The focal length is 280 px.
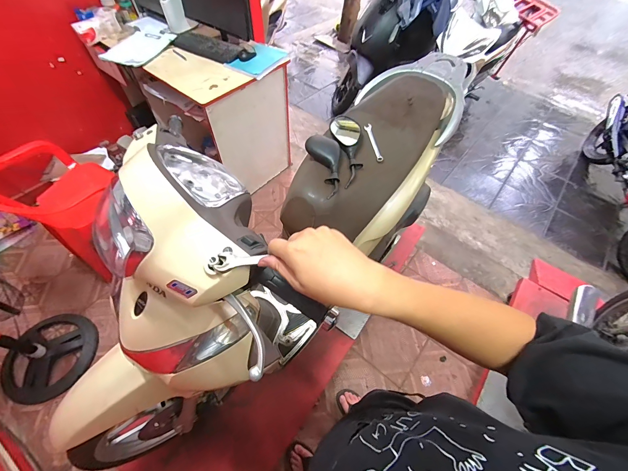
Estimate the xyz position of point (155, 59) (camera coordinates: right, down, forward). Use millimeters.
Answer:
(-794, -885, 1424)

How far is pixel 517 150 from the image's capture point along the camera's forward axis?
234.1 centimetres

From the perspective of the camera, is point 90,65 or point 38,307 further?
point 90,65

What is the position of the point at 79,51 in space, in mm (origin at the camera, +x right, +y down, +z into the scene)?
(-1286, -1005, 1551)

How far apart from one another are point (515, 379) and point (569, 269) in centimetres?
192.1

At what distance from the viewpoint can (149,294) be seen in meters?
0.53

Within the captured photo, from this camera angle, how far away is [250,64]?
1382 millimetres

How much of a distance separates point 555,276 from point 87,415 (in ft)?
6.83

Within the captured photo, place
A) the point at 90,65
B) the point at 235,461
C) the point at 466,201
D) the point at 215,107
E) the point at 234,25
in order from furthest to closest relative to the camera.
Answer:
1. the point at 466,201
2. the point at 90,65
3. the point at 234,25
4. the point at 215,107
5. the point at 235,461

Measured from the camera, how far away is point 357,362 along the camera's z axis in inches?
53.48

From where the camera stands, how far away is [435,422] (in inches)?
12.53

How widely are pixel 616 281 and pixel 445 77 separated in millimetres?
1719

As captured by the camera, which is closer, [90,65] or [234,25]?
[234,25]

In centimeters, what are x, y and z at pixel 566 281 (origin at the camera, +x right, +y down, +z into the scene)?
(136.2, 25.1, 153.1)

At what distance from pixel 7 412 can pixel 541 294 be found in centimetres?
246.5

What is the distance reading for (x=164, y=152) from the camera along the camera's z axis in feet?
1.57

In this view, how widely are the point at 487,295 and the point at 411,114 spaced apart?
1186 millimetres

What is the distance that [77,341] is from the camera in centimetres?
131.2

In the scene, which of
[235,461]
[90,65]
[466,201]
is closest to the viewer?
[235,461]

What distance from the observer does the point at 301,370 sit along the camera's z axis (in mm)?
1247

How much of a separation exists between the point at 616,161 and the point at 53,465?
351.9 centimetres

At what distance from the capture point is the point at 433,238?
167.6 centimetres
